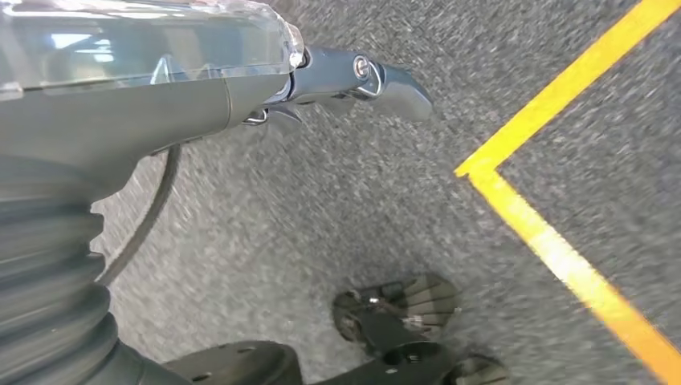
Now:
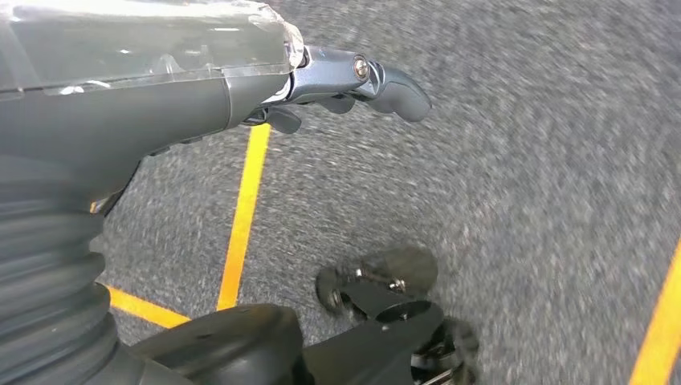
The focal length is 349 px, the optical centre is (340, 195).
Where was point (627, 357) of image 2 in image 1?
out of view
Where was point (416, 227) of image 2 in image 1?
[434, 255]
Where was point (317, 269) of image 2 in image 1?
[332, 294]
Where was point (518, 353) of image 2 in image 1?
out of view
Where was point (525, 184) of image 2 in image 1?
[552, 217]
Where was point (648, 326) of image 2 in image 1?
out of view
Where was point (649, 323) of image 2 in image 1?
out of view
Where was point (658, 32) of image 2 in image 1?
out of view
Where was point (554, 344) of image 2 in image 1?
out of view
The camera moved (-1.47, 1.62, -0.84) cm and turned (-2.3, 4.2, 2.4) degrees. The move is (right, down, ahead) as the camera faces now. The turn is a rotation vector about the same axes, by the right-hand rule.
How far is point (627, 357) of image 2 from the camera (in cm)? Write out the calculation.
Match in image 1: out of view, so can't triangulate
Estimated depth ≈ 53.4 cm
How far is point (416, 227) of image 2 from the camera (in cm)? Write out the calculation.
Match in image 1: (434, 255)
Lens distortion: small
Without the rotation = (434, 255) rotated by (2.3, -4.2, -2.4) degrees = (409, 236)
Disparity in y = 236 − 227 = 9 px, too small to triangulate
Estimated depth ≈ 61.1 cm
